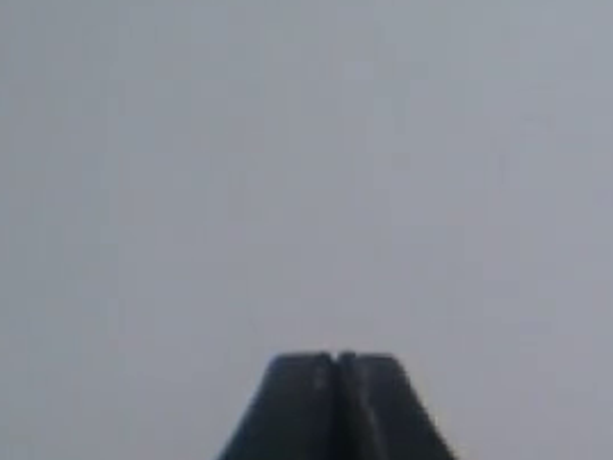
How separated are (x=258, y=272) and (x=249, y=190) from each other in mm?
48

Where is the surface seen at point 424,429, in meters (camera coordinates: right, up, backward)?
(0.010, -0.017, -0.097)

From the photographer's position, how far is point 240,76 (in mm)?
617

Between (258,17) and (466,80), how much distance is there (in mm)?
121

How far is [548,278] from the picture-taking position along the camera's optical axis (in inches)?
25.70

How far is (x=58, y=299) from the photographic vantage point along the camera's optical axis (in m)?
0.651

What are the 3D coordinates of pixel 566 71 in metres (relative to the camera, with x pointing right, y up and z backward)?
(0.145, 0.088, -0.617)

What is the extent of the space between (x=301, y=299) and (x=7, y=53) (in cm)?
21.5

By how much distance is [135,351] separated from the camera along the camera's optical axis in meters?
0.659

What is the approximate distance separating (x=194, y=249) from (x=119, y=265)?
44mm

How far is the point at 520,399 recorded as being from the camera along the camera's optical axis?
2.196 ft

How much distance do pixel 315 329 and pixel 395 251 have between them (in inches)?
2.55

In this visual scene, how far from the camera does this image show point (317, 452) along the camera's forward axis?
96mm

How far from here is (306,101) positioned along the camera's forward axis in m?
0.622

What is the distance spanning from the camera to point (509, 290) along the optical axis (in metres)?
0.654

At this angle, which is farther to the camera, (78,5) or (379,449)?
(78,5)

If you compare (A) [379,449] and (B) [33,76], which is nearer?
(A) [379,449]

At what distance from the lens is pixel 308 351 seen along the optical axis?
2.161ft

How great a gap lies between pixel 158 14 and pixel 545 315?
281 mm

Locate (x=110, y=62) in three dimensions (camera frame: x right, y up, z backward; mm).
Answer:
(-108, 92, -614)
